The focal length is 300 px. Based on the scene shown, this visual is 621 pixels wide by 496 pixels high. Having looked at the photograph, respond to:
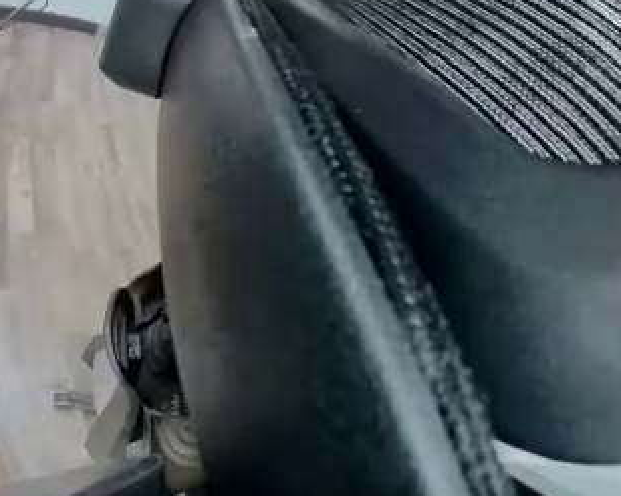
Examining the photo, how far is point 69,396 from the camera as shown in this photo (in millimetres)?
633

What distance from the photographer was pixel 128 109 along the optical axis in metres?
1.51

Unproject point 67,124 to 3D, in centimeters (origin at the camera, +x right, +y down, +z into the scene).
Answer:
(-107.9, -61.3, 118.3)

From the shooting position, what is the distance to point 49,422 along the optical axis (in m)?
0.56

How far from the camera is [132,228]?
1112 mm

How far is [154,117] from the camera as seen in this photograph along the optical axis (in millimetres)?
1617

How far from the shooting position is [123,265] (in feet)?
3.28

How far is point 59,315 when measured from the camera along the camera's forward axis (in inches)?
29.48

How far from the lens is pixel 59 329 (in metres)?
0.73

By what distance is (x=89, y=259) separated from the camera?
3.028ft
